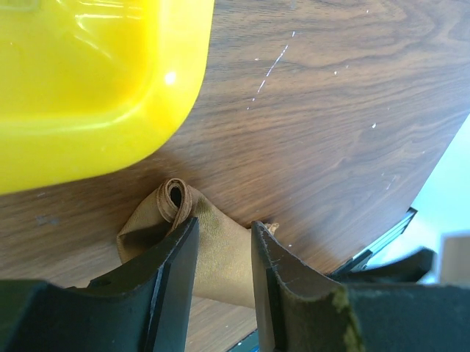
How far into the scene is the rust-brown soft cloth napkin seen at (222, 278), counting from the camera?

18.2cm

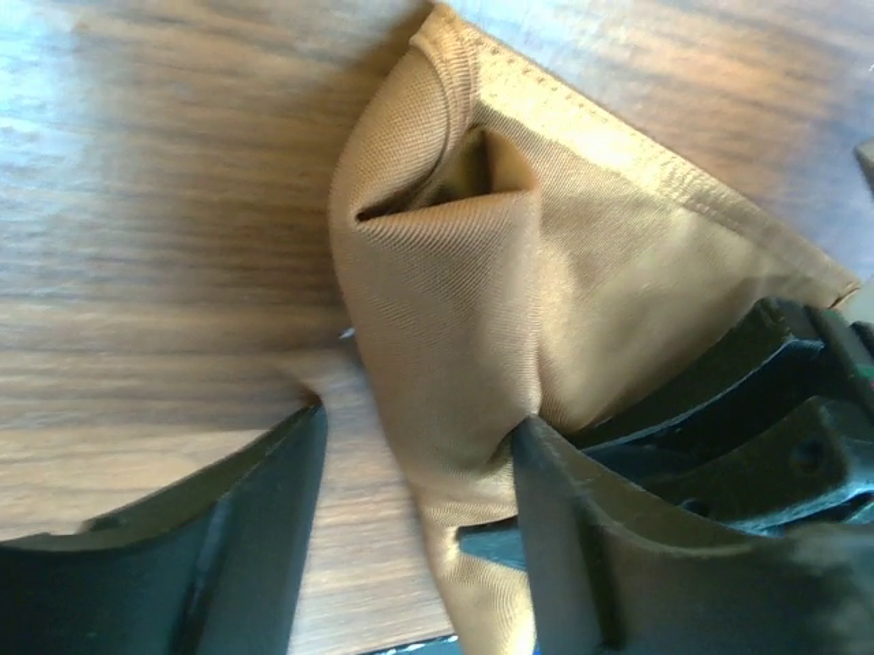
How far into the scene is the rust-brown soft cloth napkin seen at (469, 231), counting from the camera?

9.9cm

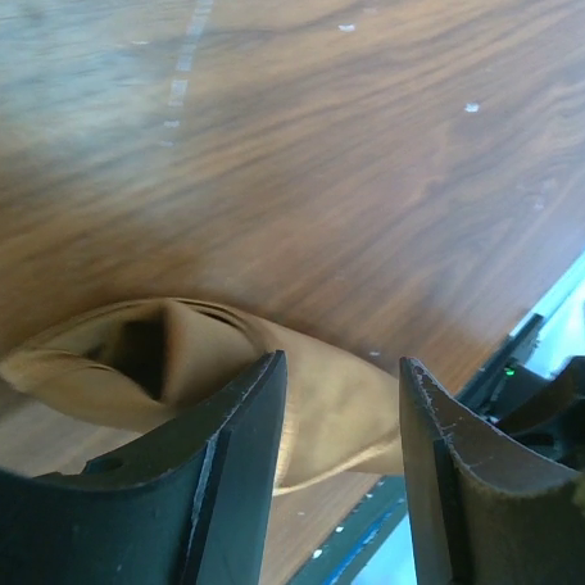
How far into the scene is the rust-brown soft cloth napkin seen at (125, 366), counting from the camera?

13.8cm

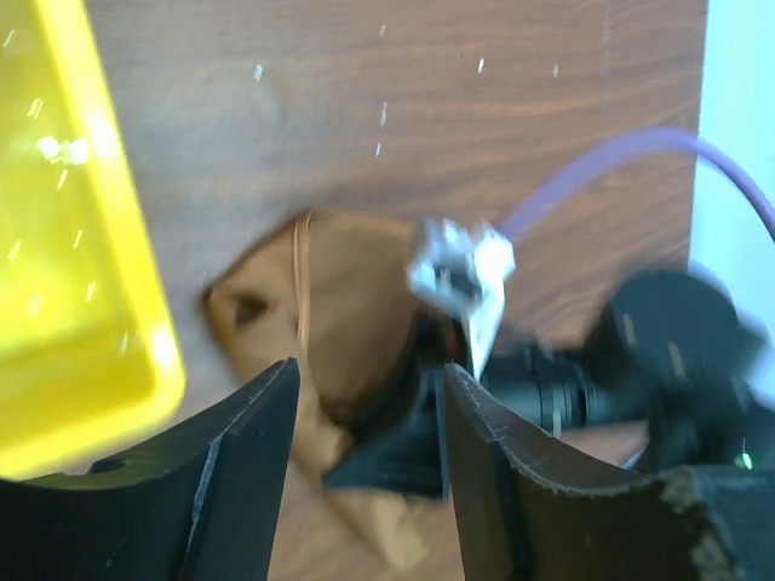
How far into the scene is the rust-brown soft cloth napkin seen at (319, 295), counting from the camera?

30.0cm

